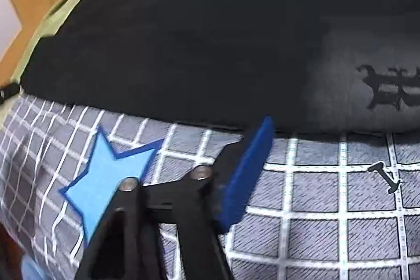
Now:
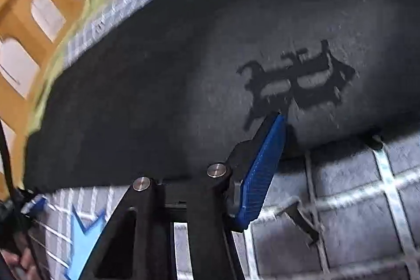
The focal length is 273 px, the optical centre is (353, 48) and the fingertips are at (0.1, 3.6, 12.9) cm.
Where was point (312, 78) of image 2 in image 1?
[412, 89]
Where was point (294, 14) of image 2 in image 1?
[394, 42]
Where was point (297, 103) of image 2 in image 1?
[404, 101]
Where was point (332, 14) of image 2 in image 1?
out of view
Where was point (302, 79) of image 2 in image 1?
[405, 88]
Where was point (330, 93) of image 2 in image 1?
out of view
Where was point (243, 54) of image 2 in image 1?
[360, 58]
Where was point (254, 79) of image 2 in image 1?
[370, 77]
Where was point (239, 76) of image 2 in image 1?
[358, 72]
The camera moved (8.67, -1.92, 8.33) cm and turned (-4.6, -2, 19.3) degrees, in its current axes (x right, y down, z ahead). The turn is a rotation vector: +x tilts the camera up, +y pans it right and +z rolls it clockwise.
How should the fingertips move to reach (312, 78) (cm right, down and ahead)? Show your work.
Match in image 1: (412, 89)
Lens distortion: small
Without the rotation = (412, 89) rotated by (4.6, 2, -19.3) degrees = (428, 44)
Shift in x = 428 - 312 = 116 px
Pixels from centre = 428 - 353 = 75 px
Depth = (focal length × move right - pixels from centre × move ahead) / shift = (273 × 8.67 - 75 × 8.33) / 116 = (2366.91 - 624.75) / 116 = 1742.16 / 116 = 15.0 cm
Right of the camera = (x - centre x) × depth / focal length = (312 - 353) × 15.0 / 273 = -2.3 cm
Down from the camera = (y - centre y) × depth / focal length = (78 - 48) × 15.0 / 273 = 1.6 cm
From the fingertips = (right, down, depth) - fingertips = (-2.3, 1.6, 15.0) - (0.1, 3.6, 12.9) = (-2.4, -2.0, 2.1) cm
Between the fingers? no
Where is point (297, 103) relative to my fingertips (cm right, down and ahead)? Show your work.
Match in image 1: (404, 101)
Lens distortion: small
Without the rotation = (404, 101) rotated by (4.6, 2, -19.3) degrees = (424, 58)
Shift in x = 424 - 297 = 127 px
Pixels from centre = 424 - 353 = 71 px
Depth = (focal length × move right - pixels from centre × move ahead) / shift = (273 × 8.67 - 71 × 8.33) / 127 = (2366.91 - 591.43) / 127 = 1775.48 / 127 = 14.0 cm
Right of the camera ≈ -3.0 cm
Down from the camera ≈ 2.9 cm
From the fingertips = (right, down, depth) - fingertips = (-3.0, 2.9, 14.0) - (0.1, 3.6, 12.9) = (-3.1, -0.7, 1.1) cm
Between the fingers? maybe
